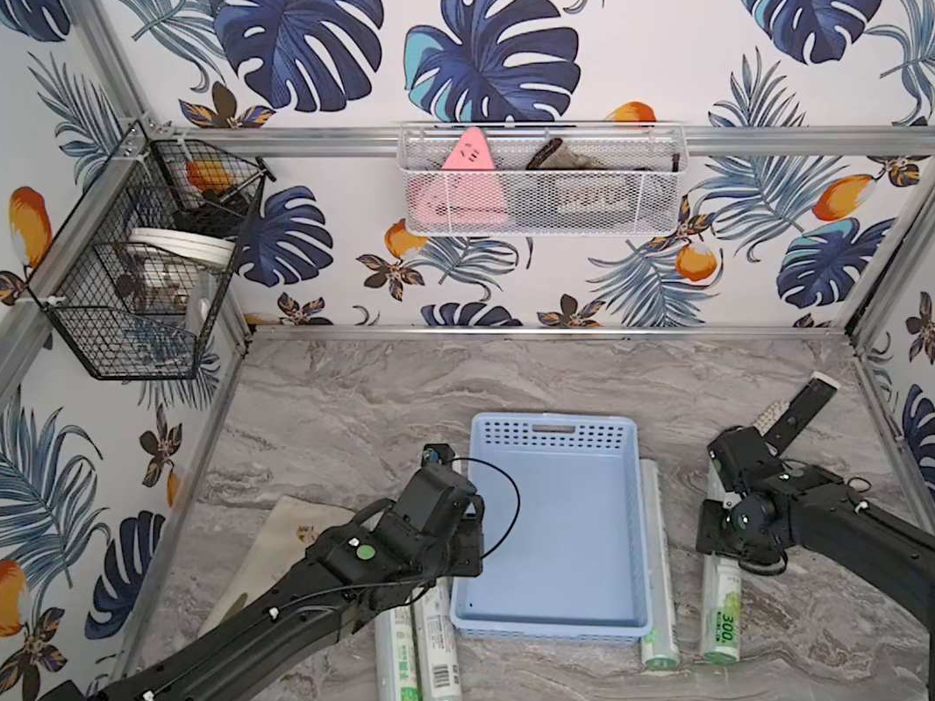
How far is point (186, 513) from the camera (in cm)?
104.2
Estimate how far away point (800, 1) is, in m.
0.83
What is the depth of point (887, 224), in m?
1.11
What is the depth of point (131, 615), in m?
0.94
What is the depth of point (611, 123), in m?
0.96
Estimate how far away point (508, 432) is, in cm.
102.8
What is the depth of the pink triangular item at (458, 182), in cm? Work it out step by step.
Opposite edges: (458, 138), (458, 226)
Actual span ≈ 11.7 cm
Span in the image = 226 − 138 = 88 px
Focal length ≈ 650 px
Depth = focal length × actual span / span in the image = 650 × 11.7 / 88 = 86.4 cm
